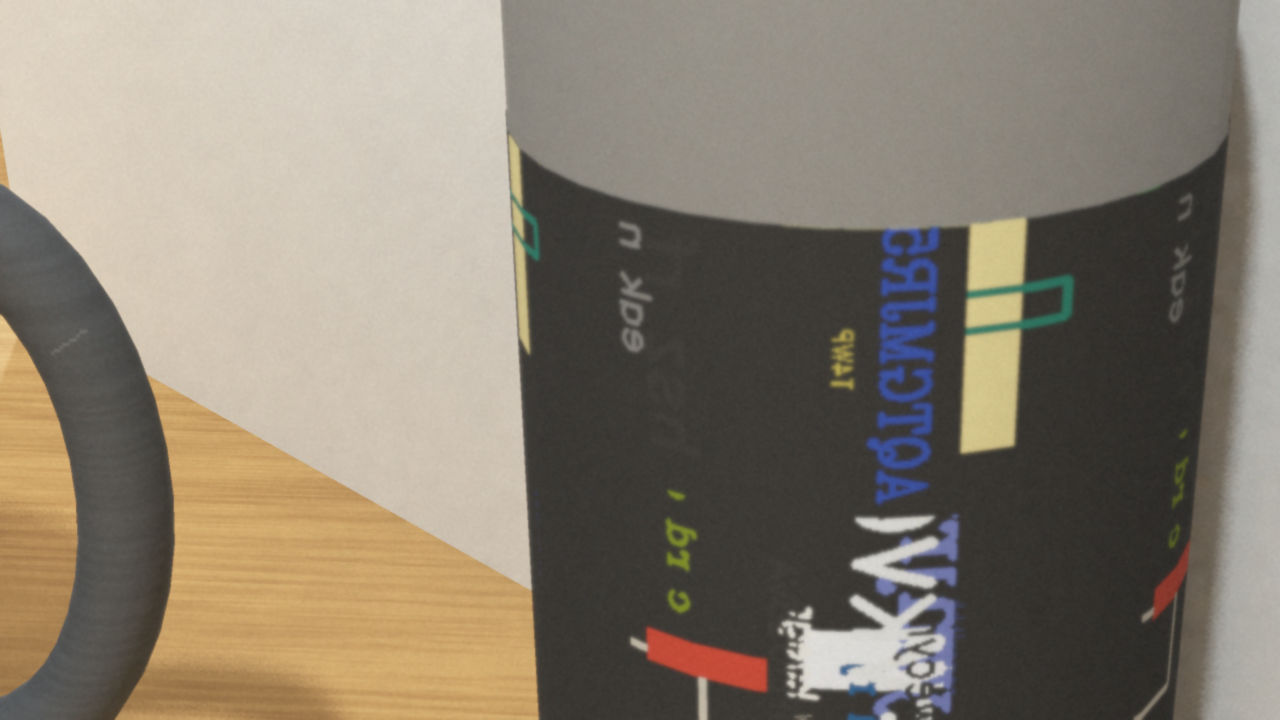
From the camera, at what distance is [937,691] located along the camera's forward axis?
0.172 m

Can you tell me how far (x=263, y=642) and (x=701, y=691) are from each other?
0.439 ft

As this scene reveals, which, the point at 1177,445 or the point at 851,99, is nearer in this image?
the point at 851,99

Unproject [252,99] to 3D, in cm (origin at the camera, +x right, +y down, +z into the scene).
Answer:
(-6.1, -4.1, 32.5)

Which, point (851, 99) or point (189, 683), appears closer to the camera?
point (851, 99)

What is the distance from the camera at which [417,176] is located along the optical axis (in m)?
0.297

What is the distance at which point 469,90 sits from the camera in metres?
0.282

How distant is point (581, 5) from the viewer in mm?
159

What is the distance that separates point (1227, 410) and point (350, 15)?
147 millimetres

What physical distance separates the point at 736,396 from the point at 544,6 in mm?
34

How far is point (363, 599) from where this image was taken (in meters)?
0.306

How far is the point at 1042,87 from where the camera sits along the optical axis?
15.3 cm

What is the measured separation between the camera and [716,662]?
0.574 feet

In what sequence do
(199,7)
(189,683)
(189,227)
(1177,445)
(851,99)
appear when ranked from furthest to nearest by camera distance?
(189,227)
(199,7)
(189,683)
(1177,445)
(851,99)

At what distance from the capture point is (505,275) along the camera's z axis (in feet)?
0.946

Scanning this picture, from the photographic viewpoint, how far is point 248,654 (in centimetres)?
29.3

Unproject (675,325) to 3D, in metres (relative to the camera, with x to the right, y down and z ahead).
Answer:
(0.003, -0.003, 0.164)

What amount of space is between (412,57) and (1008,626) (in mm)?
148

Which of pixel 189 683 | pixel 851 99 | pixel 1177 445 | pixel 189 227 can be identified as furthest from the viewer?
pixel 189 227

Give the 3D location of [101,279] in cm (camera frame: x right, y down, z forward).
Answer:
(-10.0, -1.5, 38.5)

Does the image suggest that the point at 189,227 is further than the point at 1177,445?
Yes

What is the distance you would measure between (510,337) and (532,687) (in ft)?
0.161
